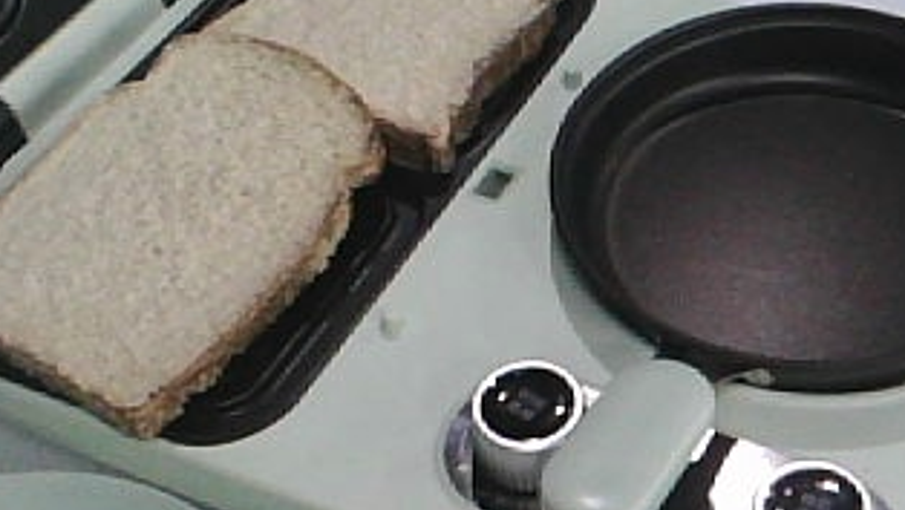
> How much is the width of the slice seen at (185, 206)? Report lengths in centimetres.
13.2 cm
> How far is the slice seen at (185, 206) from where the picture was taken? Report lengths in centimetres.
44.3 cm
